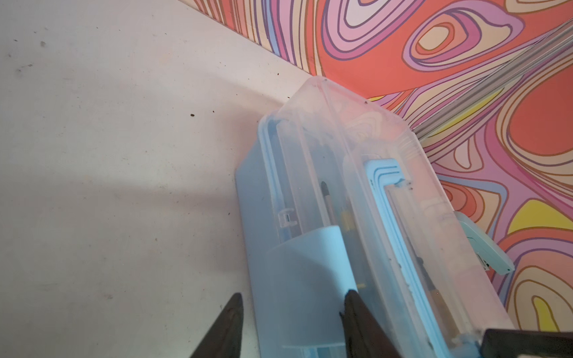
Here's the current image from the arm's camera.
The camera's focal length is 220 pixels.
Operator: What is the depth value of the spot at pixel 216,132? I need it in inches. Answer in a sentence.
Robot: Along the camera's viewing axis, the spot at pixel 216,132 is 10 inches out.
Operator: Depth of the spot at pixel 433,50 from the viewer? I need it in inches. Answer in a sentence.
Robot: The spot at pixel 433,50 sits 20 inches from the camera.
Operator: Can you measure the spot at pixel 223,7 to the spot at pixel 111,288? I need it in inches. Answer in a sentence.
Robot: The spot at pixel 223,7 and the spot at pixel 111,288 are 16 inches apart.
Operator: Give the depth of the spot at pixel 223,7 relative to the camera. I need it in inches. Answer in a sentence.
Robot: The picture puts the spot at pixel 223,7 at a depth of 14 inches.
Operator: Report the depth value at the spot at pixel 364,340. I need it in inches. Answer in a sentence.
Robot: The spot at pixel 364,340 lies at roughly 3 inches from the camera.
